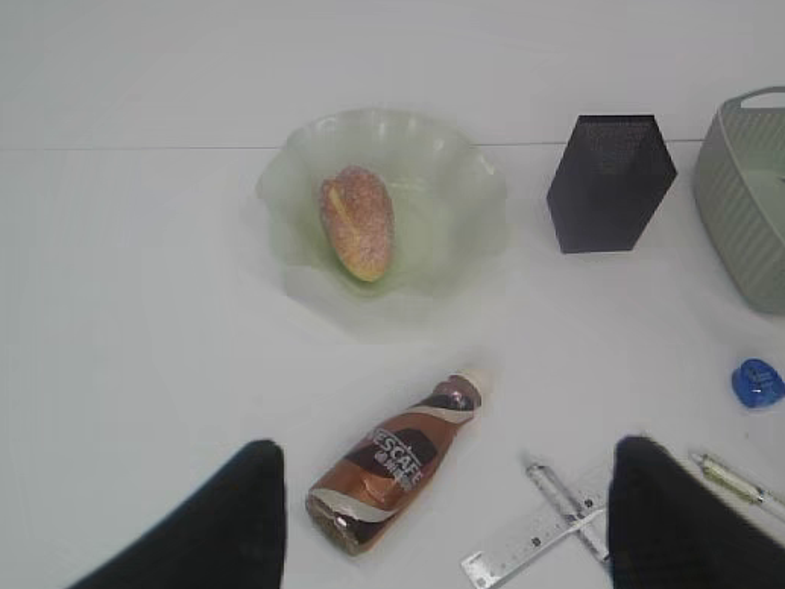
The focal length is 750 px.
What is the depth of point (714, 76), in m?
0.87
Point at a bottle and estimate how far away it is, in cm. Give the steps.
Pixel: (374, 483)
Edges: (325, 533), (484, 374)
Apparent span = sqrt((484 - 325)^2 + (533 - 374)^2) = 225 px
True span: about 16.5 cm
Distance from the camera = focal length * true span / apparent span = 750 * 16.5 / 225 = 55.0 cm
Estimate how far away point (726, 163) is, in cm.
69.2
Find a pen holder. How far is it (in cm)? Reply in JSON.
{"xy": [595, 167], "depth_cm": 62.2}
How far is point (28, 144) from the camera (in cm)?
69.1
